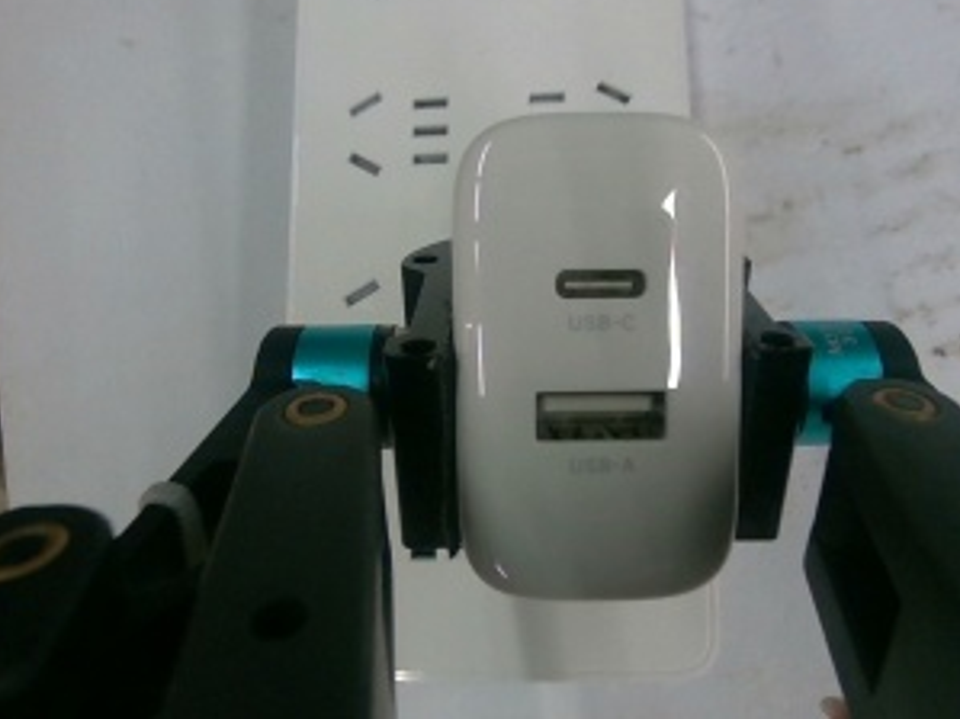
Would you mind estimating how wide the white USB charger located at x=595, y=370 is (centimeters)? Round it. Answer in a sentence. The physical width of the white USB charger located at x=595, y=370 comes out to 3 cm.
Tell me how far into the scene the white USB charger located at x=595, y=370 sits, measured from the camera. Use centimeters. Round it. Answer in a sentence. The white USB charger located at x=595, y=370 is at a depth of 9 cm.
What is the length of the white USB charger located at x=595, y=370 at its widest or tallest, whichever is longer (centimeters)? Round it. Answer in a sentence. Taking its longest dimension, the white USB charger located at x=595, y=370 measures about 6 cm.
